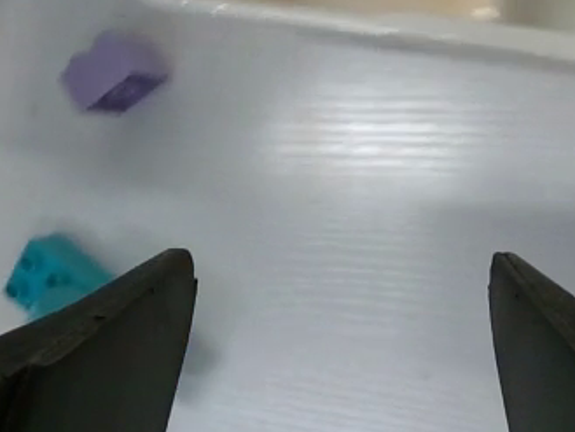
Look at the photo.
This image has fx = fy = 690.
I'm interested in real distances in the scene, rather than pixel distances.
1. Measure how far the spot at <175, 74> and the spot at <310, 429> are from each other. Use a full sentence.
The segment joining the spot at <175, 74> and the spot at <310, 429> has a length of 17.0cm.
2. between the spot at <98, 322> and the spot at <318, 294> which is further from camera
Use a full sentence.
Seen from the camera, of the spot at <98, 322> and the spot at <318, 294> the further one is the spot at <318, 294>.
3. What's the z-distance of the spot at <175, 74> from the camera? Use a full sentence.
Along the camera's viewing axis, the spot at <175, 74> is 31.5cm out.
4. Tell me the distance from the viewpoint to the spot at <215, 27>. Use a full sentence.
The distance from the camera to the spot at <215, 27> is 30.5cm.
5. Roughly how far is the spot at <226, 364> from the spot at <98, 322> in the actual scene? Use a full sentence.
The Euclidean distance from the spot at <226, 364> to the spot at <98, 322> measures 22.1cm.
6. Find the distance between the spot at <318, 294> and the spot at <215, 27>. Use a full sentence.
Measured point to point, the spot at <318, 294> and the spot at <215, 27> are 12.6cm apart.
